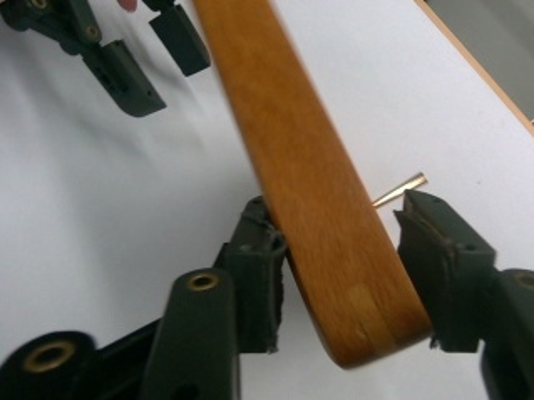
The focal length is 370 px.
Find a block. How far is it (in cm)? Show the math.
Position in the image: (302, 168)
Edges: (263, 190), (345, 152)
Apparent size = sqrt((345 - 263)^2 + (190 - 152)^2) = 90 px
Actual size: about 2.3 cm
Depth = focal length * actual size / apparent size = 370 * 2.3 / 90 = 9.5 cm
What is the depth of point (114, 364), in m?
0.060
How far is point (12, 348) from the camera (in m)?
0.157
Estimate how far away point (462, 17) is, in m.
1.538
